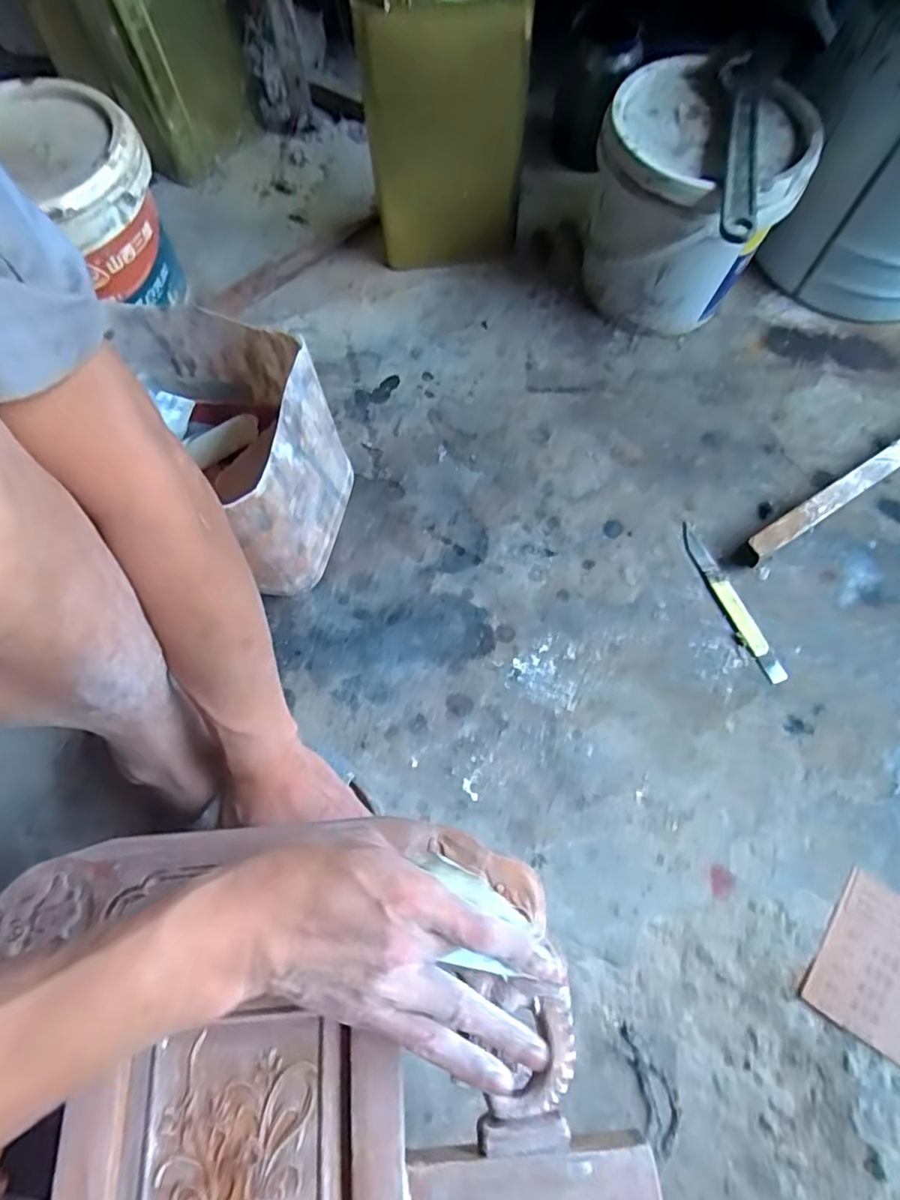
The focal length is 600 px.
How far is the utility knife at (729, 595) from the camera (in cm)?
59.6
